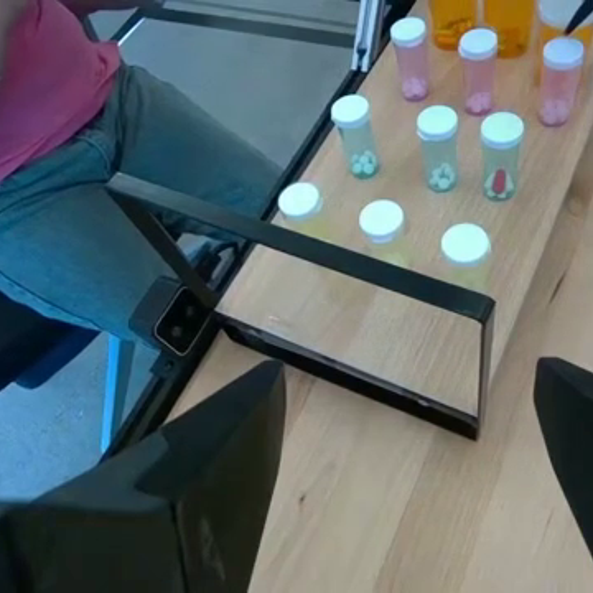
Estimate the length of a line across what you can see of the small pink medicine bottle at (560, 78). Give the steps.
Real size ≈ 6.4 cm
Edges: (557, 126), (564, 38)
Apparent size = sqrt((564 - 557)^2 + (126 - 38)^2) = 88 px
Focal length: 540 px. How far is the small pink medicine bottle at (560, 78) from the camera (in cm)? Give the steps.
Depth = focal length * real size / apparent size = 540 * 6.4 / 88 = 39.3 cm
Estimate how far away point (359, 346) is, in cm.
35.0
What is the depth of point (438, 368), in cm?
33.4
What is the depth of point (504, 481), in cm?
33.8
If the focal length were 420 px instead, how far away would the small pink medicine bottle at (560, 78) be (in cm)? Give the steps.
Depth = focal length * real size / apparent size = 420 * 6.4 / 88 = 30.5 cm
